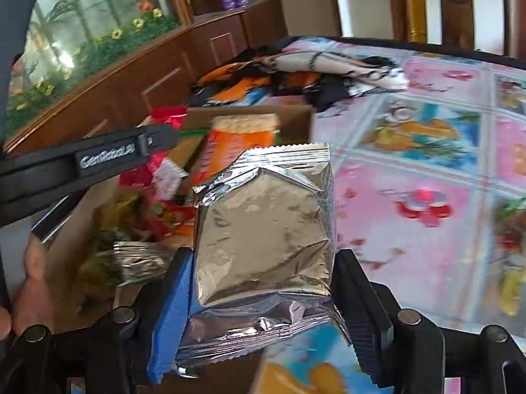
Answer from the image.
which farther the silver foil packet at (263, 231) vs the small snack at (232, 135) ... The small snack
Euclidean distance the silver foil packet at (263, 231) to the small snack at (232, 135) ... 15.9 centimetres
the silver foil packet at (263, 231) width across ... 5.2 centimetres
